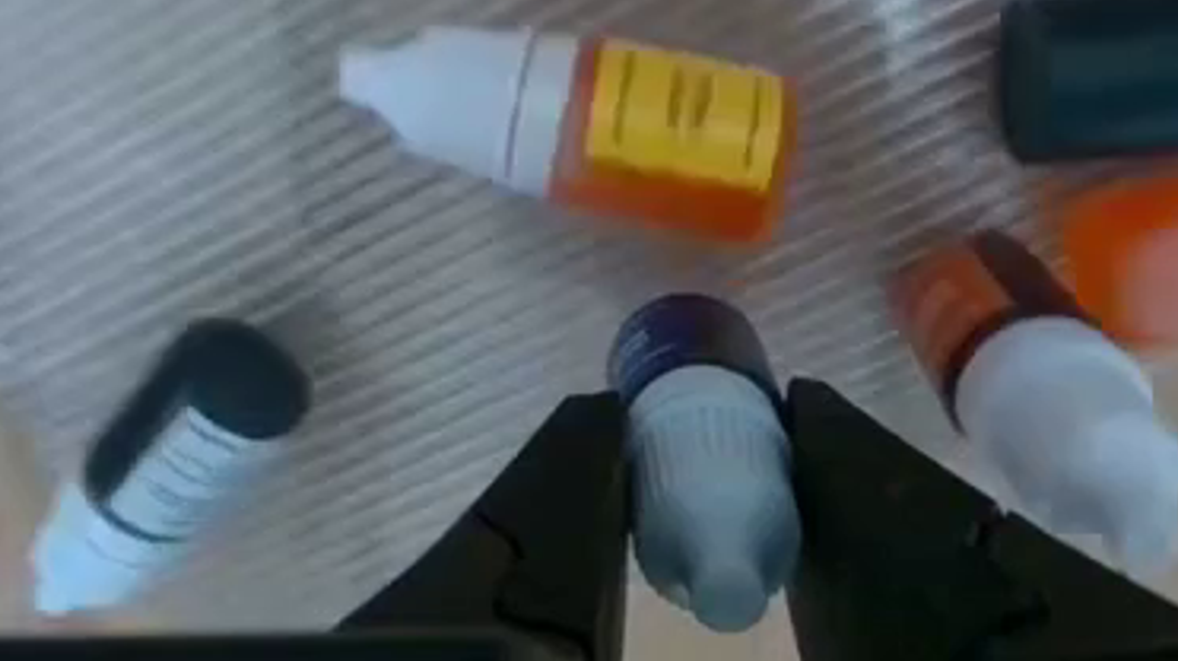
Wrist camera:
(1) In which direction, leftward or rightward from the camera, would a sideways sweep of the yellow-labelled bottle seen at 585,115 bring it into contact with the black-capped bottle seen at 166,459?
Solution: leftward
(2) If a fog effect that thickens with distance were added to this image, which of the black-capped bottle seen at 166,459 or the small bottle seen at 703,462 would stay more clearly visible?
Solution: the small bottle
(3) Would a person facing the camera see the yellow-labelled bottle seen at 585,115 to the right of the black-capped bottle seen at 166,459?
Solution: no
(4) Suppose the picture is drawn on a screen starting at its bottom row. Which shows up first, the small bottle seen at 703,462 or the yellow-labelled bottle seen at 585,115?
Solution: the small bottle
